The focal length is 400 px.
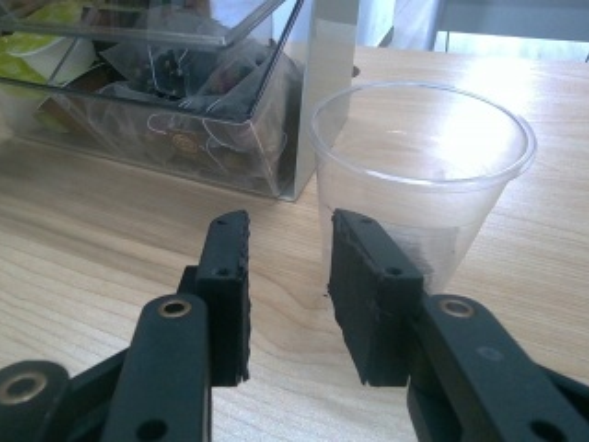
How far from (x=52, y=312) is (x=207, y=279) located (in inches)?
6.25

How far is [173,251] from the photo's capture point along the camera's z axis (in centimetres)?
22.0

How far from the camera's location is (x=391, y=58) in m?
0.441

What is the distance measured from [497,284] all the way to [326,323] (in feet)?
0.289

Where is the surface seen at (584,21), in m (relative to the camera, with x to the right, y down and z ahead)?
(1.041, -0.722, 1.543)

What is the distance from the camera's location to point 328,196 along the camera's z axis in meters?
0.127

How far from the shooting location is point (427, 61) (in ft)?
1.408

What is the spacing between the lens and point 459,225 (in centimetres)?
13.0

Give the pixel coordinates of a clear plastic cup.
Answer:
[420, 174]

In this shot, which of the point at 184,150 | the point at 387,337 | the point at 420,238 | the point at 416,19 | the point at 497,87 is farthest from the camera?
the point at 416,19

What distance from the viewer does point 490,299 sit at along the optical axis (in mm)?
199

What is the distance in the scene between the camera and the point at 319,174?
0.133 metres

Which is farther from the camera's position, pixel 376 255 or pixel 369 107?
pixel 369 107

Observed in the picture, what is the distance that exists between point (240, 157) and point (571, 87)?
0.329m

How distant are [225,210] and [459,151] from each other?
140 millimetres

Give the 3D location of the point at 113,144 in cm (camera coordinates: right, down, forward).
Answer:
(-12.2, -5.2, 25.9)

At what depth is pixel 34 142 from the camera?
1.022 feet

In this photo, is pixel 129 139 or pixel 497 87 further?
pixel 497 87
